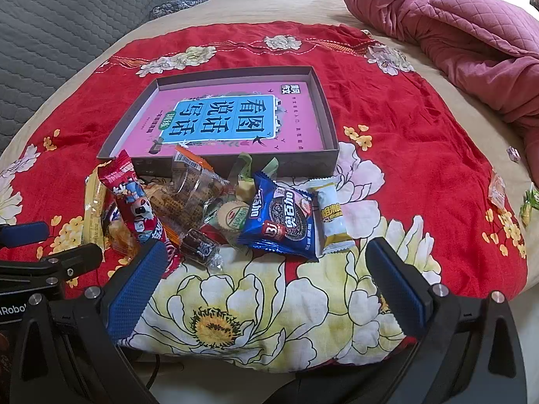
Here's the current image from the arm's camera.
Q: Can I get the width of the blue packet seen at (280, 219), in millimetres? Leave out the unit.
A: 60
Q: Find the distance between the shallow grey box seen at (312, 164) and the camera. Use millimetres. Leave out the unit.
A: 257
